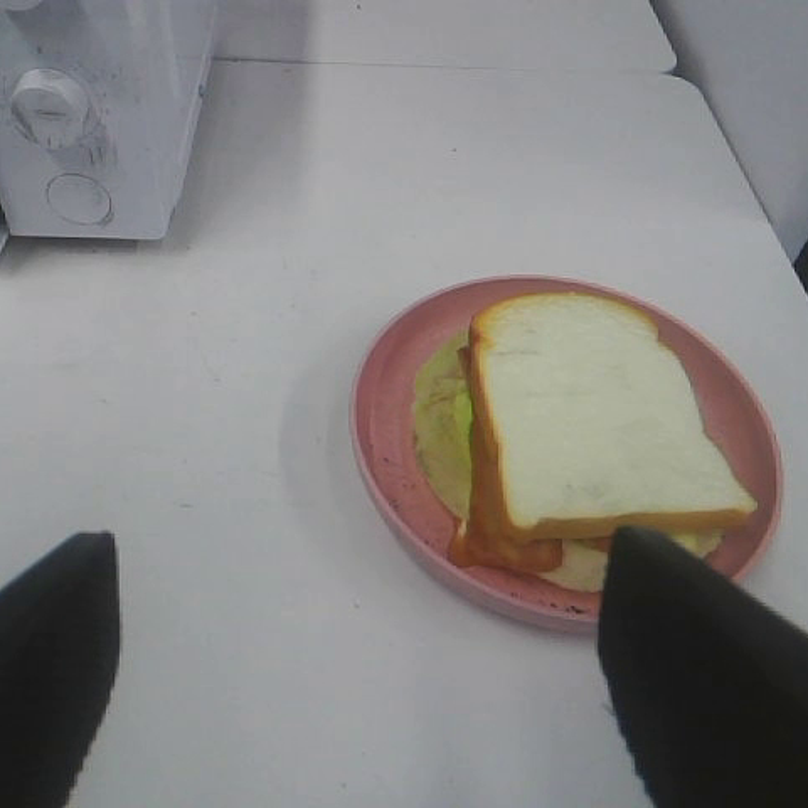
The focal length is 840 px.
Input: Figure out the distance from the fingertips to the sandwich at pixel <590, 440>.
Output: ~278 millimetres
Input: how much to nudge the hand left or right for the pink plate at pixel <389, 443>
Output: 20 millimetres to the right
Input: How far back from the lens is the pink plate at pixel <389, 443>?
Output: ~424 millimetres
